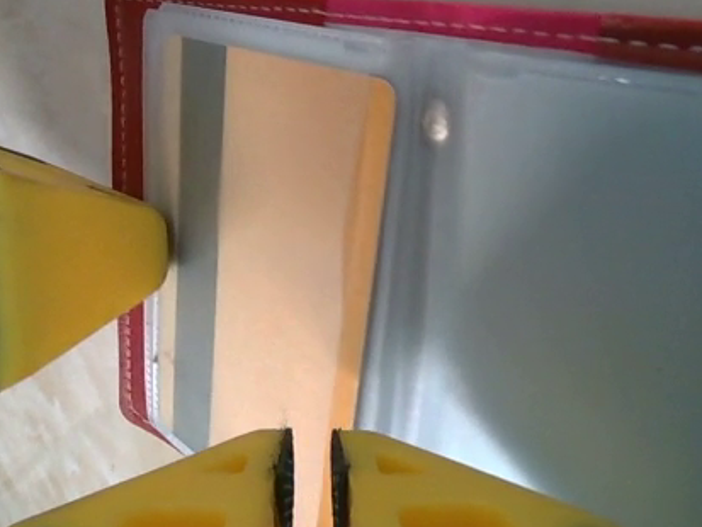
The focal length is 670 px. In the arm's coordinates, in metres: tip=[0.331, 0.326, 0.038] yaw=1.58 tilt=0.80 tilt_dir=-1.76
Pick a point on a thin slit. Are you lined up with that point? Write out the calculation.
Thin slit: pixel (391, 203)
Where the gripper would land if lowered straight down: (412, 395)
Offset right in the picture ~ -0.005 m
Offset up in the picture ~ 0.032 m
Picture right, in the arm's axes = (cos(yaw), sin(yaw)) = (cos(1.58), sin(1.58)) = (-0.009, 1.000)
Picture up, in the arm's axes = (-sin(yaw), cos(yaw)) = (-1.000, -0.009)
Move = offset right * picture right + offset up * picture up = -0.005 * (-0.009, 1.000) + 0.032 * (-1.000, -0.009) = (-0.032, -0.005) m
New position = tip + move = (0.331, 0.326) + (-0.032, -0.005) = (0.299, 0.321) m
Length of the move = sqrt((-0.032)**2 + (-0.005)**2) = 0.032 m
Lined up (within 0.02 m)? 0.032 >= 0.02, so no
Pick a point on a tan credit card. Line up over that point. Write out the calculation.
Tan credit card: pixel (284, 237)
Where the gripper would land if lowered straight down: (412, 395)
Offset right in the picture ~ -0.027 m
Offset up in the picture ~ 0.021 m
Picture right, in the arm's axes = (cos(yaw), sin(yaw)) = (cos(1.58), sin(1.58)) = (-0.009, 1.000)
Picture up, in the arm's axes = (-sin(yaw), cos(yaw)) = (-1.000, -0.009)
Move = offset right * picture right + offset up * picture up = -0.027 * (-0.009, 1.000) + 0.021 * (-1.000, -0.009) = (-0.021, -0.027) m
New position = tip + move = (0.331, 0.326) + (-0.021, -0.027) = (0.310, 0.299) m
Length of the move = sqrt((-0.021)**2 + (-0.027)**2) = 0.034 m
Already lined up (within 0.02 m)? 0.034 >= 0.02, so no
